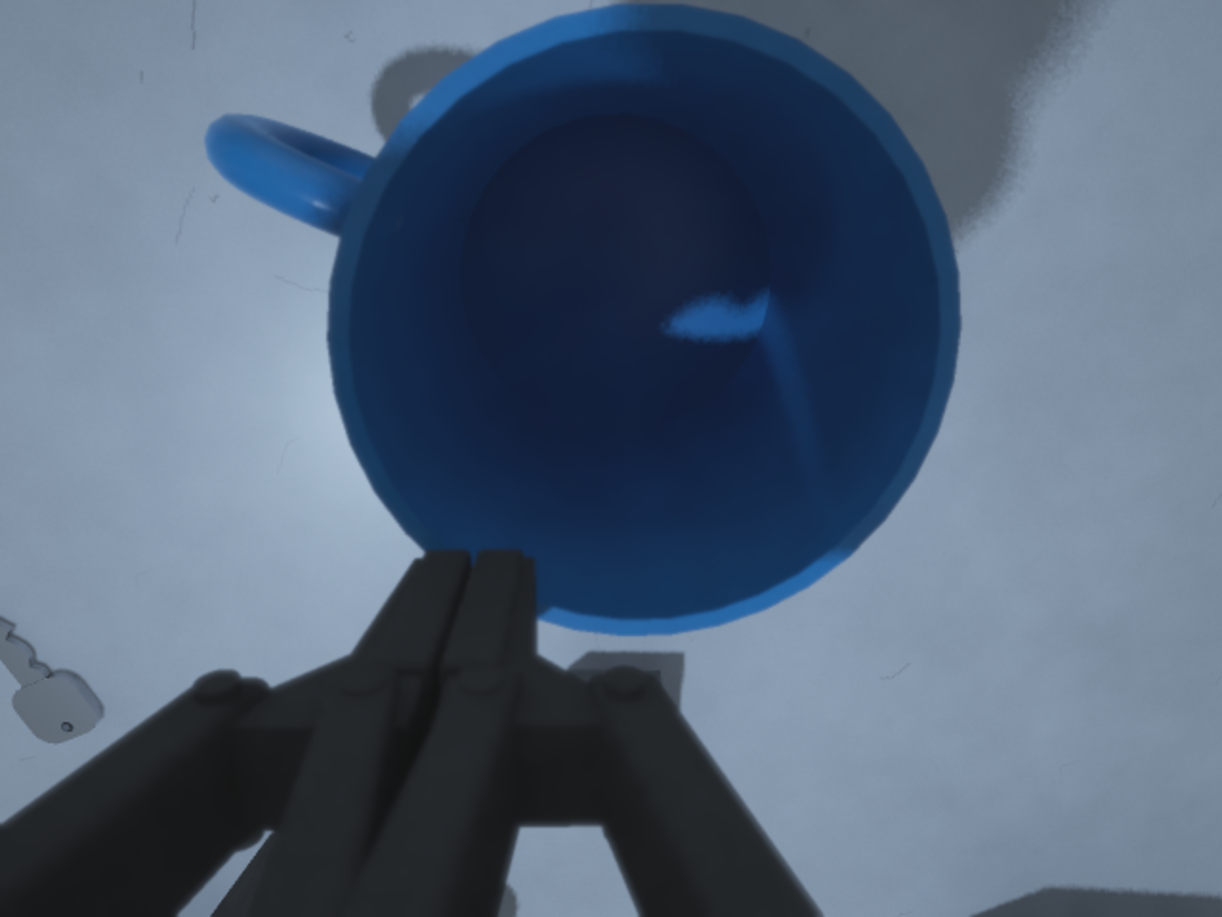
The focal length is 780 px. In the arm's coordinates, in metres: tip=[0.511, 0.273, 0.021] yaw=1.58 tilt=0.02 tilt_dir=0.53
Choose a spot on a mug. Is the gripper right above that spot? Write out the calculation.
Mug: pixel (632, 310)
Going straight down, the gripper lands at: (479, 585)
Offset right in the image ≈ 0.030 m
Offset up in the image ≈ 0.029 m
Image right, in the arm's axes = (cos(yaw), sin(yaw)) = (cos(1.58), sin(1.58)) = (-0.009, 1.000)
Image up, in the arm's axes = (-sin(yaw), cos(yaw)) = (-1.000, -0.009)
Move = offset right × image right + offset up × image up = 0.030 × (-0.009, 1.000) + 0.029 × (-1.000, -0.009) = (-0.029, 0.030) m
Target = tip + move = (0.511, 0.273) + (-0.029, 0.030) = (0.482, 0.303) m
Distance to move = √((-0.029)² + 0.030²) = 0.042 m
Lined up (within 0.02 m)? 0.042 ≥ 0.02, so no
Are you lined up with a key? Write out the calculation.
Key: pixel (48, 694)
Going straight down, the gripper lands at: (479, 585)
Offset right in the image ≈ -0.155 m
Offset up in the image ≈ -0.095 m
Image right, in the arm's axes = (cos(yaw), sin(yaw)) = (cos(1.58), sin(1.58)) = (-0.009, 1.000)
Image up, in the arm's axes = (-sin(yaw), cos(yaw)) = (-1.000, -0.009)
Move = offset right × image right + offset up × image up = -0.155 × (-0.009, 1.000) + (-0.095) × (-1.000, -0.009) = (0.096, -0.154) m
Target = tip + move = (0.511, 0.273) + (0.096, -0.154) = (0.607, 0.119) m
Distance to move = √(0.096² + (-0.154)²) = 0.181 m
Lined up (within 0.02 m)? 0.181 ≥ 0.02, so no
